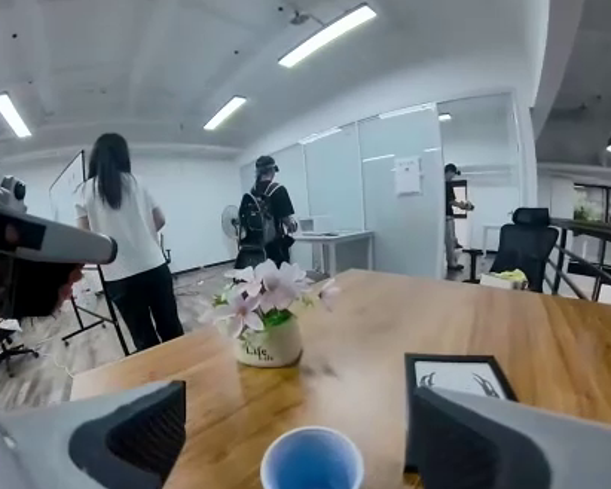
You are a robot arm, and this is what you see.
Depth estimate for the blue cup, please. Use centimetres. Answer in JSON. -> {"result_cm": 13.8}
Based on this photo, what's the distance between the surface at (411, 115) and the surface at (278, 295)? Use centimetres. Answer in JSON. -> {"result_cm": 324.6}
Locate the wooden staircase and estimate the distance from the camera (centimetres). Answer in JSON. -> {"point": null, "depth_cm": null}
